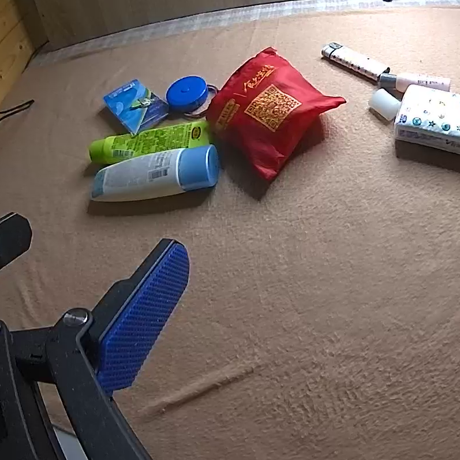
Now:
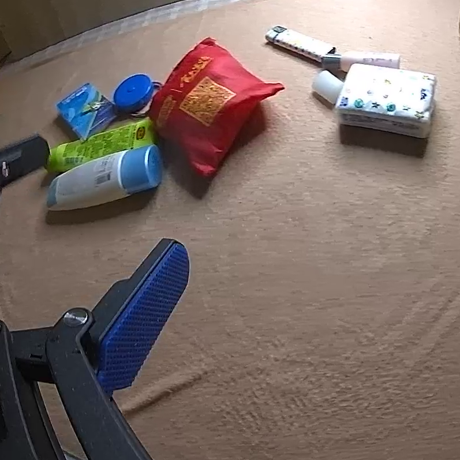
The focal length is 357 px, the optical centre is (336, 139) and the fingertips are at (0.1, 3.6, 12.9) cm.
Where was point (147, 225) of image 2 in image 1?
[202, 222]
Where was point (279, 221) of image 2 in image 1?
[338, 225]
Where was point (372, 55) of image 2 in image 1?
[425, 77]
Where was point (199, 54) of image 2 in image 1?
[262, 62]
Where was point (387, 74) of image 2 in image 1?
[441, 96]
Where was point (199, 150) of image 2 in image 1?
[263, 154]
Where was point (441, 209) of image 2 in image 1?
out of view
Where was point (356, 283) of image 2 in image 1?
[410, 285]
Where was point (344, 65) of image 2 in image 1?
[400, 85]
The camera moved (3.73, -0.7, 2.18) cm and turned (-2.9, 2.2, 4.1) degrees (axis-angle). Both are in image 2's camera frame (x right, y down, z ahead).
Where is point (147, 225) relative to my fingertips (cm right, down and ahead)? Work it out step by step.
Same point in image 1: (202, 222)
Lens distortion: too large to triangulate
Depth by eye: about 26.6 cm
Right of the camera: about -16.0 cm
Down from the camera: about 7.2 cm
From the fingertips = (right, down, depth) - fingertips = (-16.0, 7.2, 26.6) - (0.1, 3.6, 12.9) = (-16.1, 3.6, 13.7) cm
If I closed now, would that point be between the fingertips? no
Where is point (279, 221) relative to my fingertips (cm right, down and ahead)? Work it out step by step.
Same point in image 1: (338, 225)
Lens distortion: small
With the camera's turn undone = (338, 225) rotated by (2.9, -2.2, -4.1) degrees = (330, 206)
Parallax in x = 330 - 279 = 51 px
Pixels from centre = 330 - 336 = -6 px
Depth = (focal length * move right - pixels from centre * move ahead) / parallax = (357 * 3.73 - (-6) * 2.18) / 51 = (1331.61 - (-13.08)) / 51 = 1344.69 / 51 = 26.4 cm
Right of the camera: about -4.3 cm
Down from the camera: about 6.2 cm
From the fingertips = (right, down, depth) - fingertips = (-4.3, 6.2, 26.4) - (0.1, 3.6, 12.9) = (-4.4, 2.6, 13.5) cm
If I closed now, would that point be between the fingertips? no
